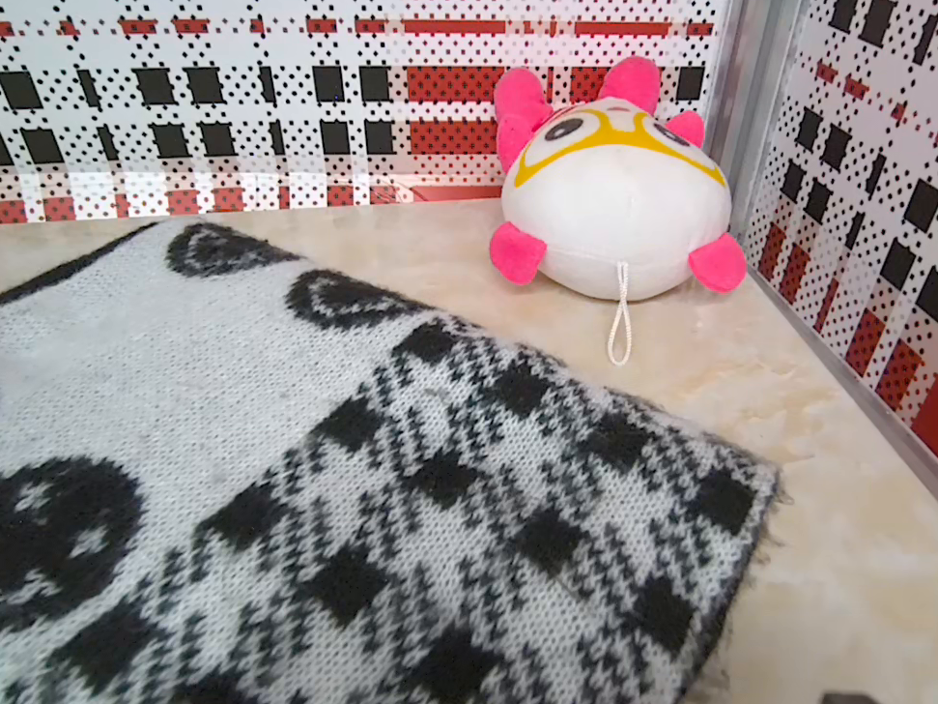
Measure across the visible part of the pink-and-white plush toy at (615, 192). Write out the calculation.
Real size ~ 12.7 cm
Opposite edges: (502, 204), (725, 181)
Size in pixels = sqrt((725 - 502)**2 + (204 - 181)**2) = 224 px
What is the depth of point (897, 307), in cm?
36.4
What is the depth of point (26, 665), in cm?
17.1
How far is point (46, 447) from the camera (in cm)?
22.7
